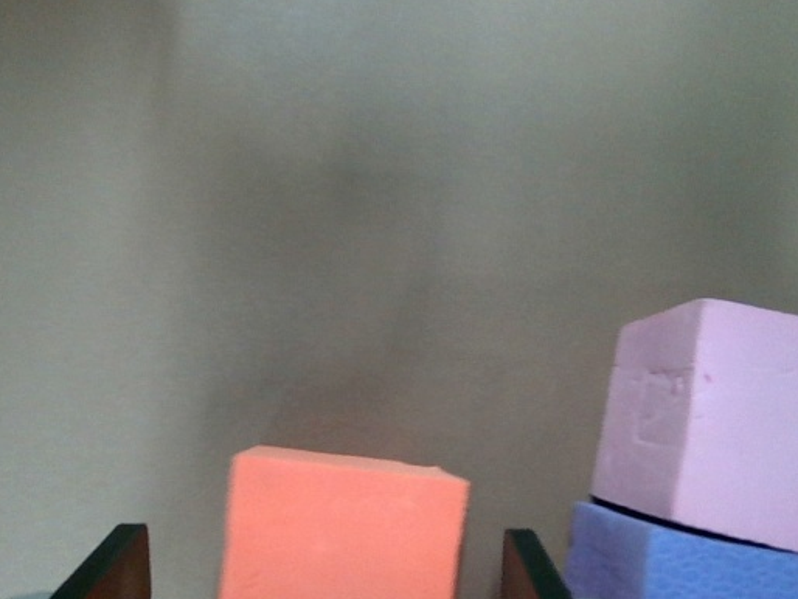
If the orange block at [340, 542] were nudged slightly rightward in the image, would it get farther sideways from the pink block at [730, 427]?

no

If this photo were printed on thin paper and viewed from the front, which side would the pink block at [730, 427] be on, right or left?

right

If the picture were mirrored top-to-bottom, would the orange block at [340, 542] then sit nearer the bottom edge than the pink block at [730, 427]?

no

